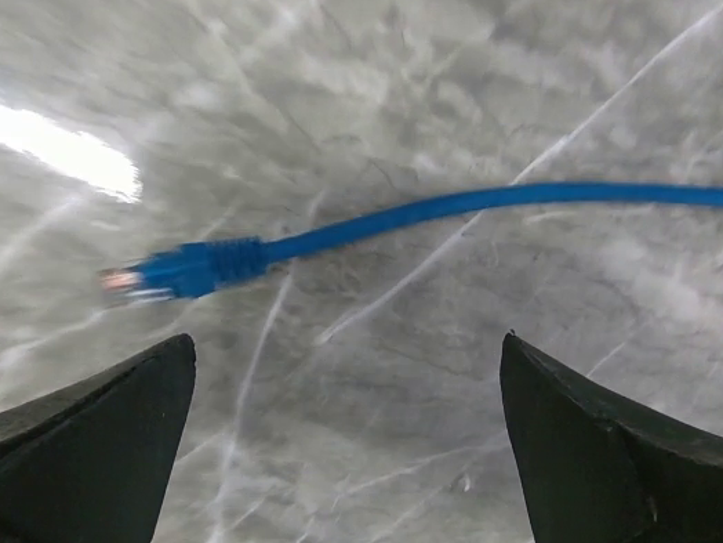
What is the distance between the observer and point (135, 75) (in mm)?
142

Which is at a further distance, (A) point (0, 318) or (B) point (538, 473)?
(A) point (0, 318)

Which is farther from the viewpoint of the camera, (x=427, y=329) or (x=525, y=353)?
(x=427, y=329)

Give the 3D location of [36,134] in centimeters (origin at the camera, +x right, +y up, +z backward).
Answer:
(-8.6, 3.6, -14.3)

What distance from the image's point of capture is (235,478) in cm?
18.6

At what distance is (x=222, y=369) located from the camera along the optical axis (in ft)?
0.565

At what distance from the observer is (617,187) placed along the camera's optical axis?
17.2 cm

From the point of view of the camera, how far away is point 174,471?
7.13 inches

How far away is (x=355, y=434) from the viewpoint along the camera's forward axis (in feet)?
0.615

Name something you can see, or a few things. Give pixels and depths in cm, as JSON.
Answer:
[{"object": "plug", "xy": [140, 281], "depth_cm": 15.6}, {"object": "worktop", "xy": [369, 79], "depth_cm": 15.1}]

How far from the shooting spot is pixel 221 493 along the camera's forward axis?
7.36 inches

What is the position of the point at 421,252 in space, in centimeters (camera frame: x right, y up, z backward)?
(1.9, 0.6, -17.0)

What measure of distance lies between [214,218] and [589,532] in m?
0.121

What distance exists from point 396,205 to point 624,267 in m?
0.083

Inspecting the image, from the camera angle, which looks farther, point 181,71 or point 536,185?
point 536,185

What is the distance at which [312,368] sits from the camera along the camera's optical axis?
0.580 feet

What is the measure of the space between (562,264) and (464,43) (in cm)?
7.7

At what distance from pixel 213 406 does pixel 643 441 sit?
134 mm
